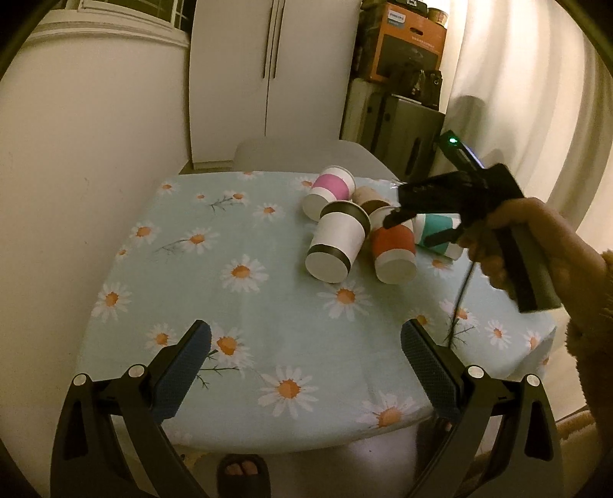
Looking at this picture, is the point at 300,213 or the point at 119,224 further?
the point at 119,224

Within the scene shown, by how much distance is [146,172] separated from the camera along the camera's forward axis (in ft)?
2.758

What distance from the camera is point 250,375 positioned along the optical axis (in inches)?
7.86

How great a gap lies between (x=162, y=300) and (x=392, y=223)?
0.973 feet

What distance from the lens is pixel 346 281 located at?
0.303m

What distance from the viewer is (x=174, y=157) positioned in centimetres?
115.2

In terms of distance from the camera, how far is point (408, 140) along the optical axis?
103.5cm

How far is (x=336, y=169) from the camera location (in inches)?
15.69

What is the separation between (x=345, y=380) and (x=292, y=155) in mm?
688

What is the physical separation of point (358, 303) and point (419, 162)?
1.145 meters

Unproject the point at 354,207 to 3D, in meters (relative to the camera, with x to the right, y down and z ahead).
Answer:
(0.060, -0.065, 0.307)

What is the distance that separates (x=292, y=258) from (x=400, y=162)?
107.3 cm

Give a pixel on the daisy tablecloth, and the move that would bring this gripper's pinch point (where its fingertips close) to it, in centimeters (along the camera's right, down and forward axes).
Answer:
(268, 307), offset (-4.5, 2.2, 13.1)

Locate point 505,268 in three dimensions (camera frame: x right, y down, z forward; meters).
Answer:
(0.181, 0.011, 0.162)

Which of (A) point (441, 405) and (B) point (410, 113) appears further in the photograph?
(B) point (410, 113)

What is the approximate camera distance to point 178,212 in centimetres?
37.2

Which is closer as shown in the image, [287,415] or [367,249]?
[287,415]

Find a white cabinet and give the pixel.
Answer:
(272, 77)

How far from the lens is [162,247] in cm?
30.5

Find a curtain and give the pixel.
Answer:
(536, 96)
